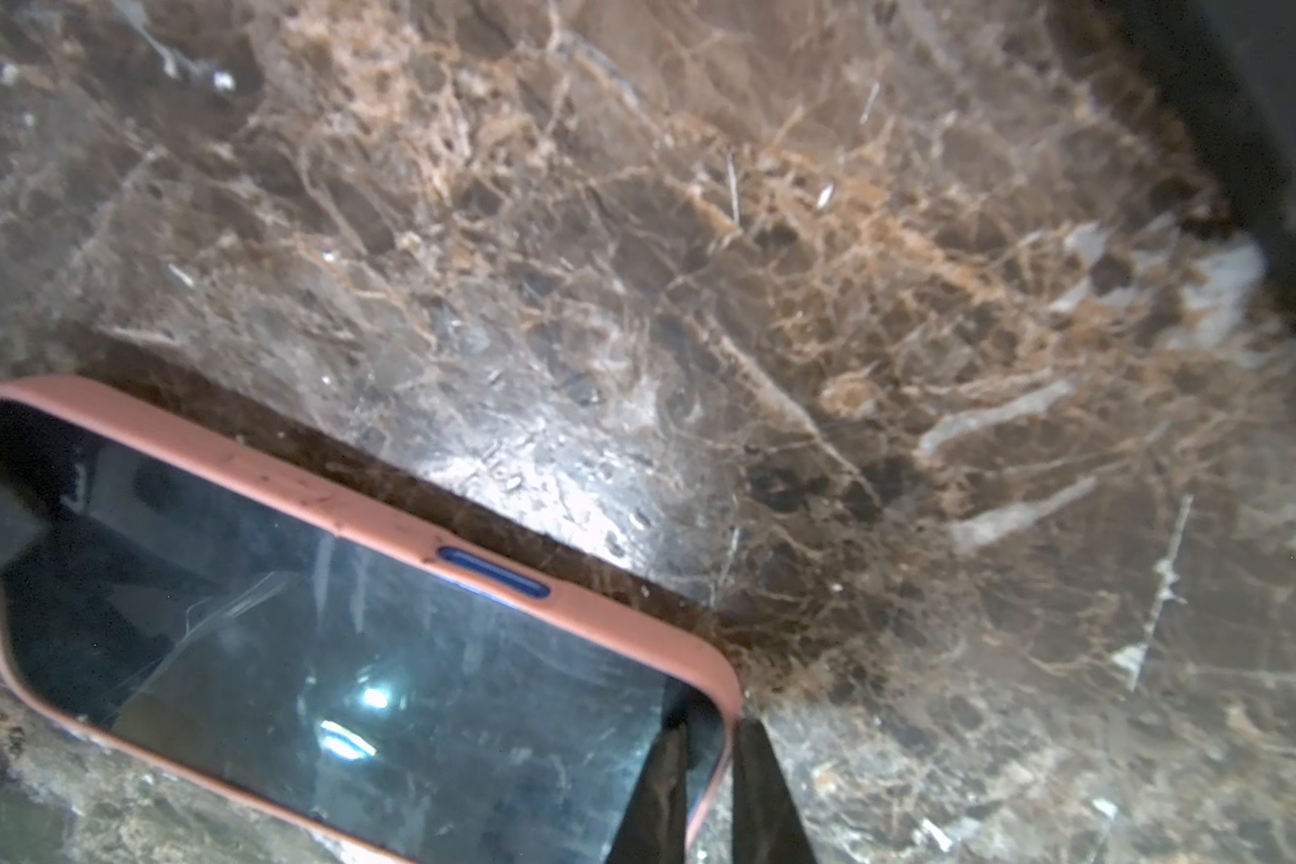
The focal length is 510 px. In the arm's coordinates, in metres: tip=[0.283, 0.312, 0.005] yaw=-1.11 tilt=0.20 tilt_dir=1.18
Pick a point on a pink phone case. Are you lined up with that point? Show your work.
Pink phone case: at (309, 496)
Spot straight below the gripper: (704, 749)
Offset right in the image ~ -0.072 m
Offset up in the image ~ 0.042 m
Image right, in the arm's axes = (cos(yaw), sin(yaw)) = (cos(-1.11), sin(-1.11)) = (0.445, -0.896)
Image up, in the arm's axes = (-sin(yaw), cos(yaw)) = (0.896, 0.445)
Move = offset right * image right + offset up * image up = -0.072 * (0.445, -0.896) + 0.042 * (0.896, 0.445) = (0.006, 0.083) m
New position = tip + move = (0.283, 0.312) + (0.006, 0.083) = (0.289, 0.395) m
Length of the move = sqrt(0.006**2 + 0.083**2) = 0.083 m
Lined up (within 0.02 m)? 0.083 >= 0.02, so no
